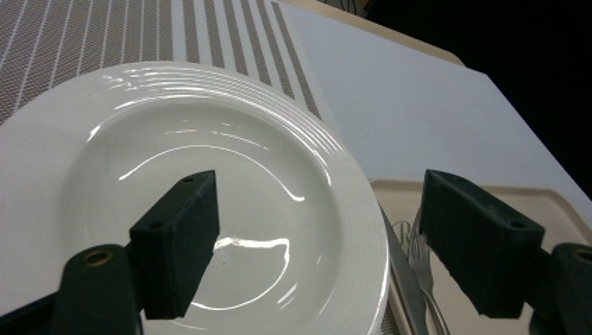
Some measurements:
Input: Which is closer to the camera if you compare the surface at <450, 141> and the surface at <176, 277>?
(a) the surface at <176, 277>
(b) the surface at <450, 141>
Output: (a) the surface at <176, 277>
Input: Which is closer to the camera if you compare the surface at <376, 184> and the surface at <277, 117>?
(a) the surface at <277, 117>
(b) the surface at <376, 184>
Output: (a) the surface at <277, 117>
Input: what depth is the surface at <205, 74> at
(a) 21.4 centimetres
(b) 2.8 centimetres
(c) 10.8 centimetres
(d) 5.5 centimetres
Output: (a) 21.4 centimetres
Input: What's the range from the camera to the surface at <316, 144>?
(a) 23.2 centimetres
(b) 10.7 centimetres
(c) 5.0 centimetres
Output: (a) 23.2 centimetres
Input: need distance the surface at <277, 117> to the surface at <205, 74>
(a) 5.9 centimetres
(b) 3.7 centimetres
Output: (a) 5.9 centimetres
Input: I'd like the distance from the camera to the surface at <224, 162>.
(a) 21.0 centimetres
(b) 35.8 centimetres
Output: (a) 21.0 centimetres
